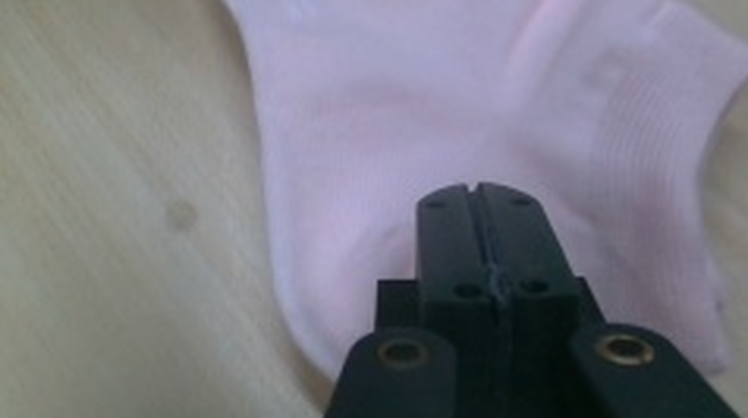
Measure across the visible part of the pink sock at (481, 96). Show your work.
True size ≈ 8.0 cm
Opposite edges: (255, 98), (732, 95)
Size in the image = √((732 − 255)² + (98 − 95)²) = 477 px
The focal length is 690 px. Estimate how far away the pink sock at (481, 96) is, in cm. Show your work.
Depth = focal length × true size / size in the image = 690 × 8.0 / 477 = 11.6 cm
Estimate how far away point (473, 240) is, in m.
0.084
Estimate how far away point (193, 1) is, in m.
0.155
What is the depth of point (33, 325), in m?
0.117
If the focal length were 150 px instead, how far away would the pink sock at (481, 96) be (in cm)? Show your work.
Depth = focal length × true size / size in the image = 150 × 8.0 / 477 = 2.5 cm
